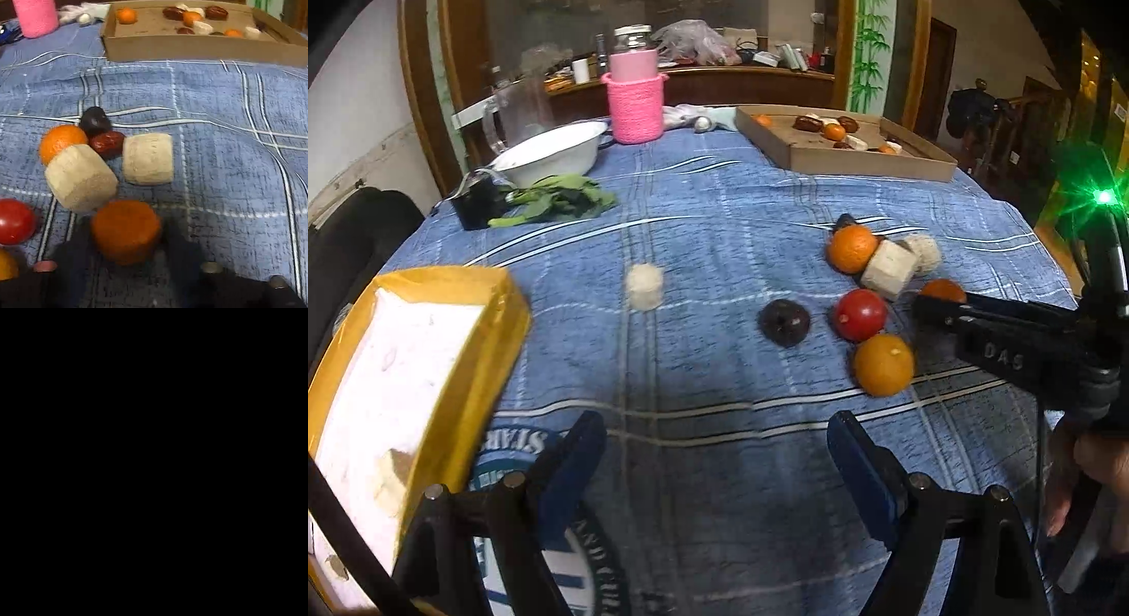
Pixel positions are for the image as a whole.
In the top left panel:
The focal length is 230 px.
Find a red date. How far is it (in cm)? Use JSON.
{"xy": [107, 144], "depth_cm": 15.4}
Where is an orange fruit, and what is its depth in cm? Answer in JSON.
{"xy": [126, 231], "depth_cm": 10.3}
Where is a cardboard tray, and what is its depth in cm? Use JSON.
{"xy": [202, 45], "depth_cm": 23.4}
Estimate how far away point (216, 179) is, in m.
0.14
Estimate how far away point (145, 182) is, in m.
0.14
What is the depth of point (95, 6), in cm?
39.5
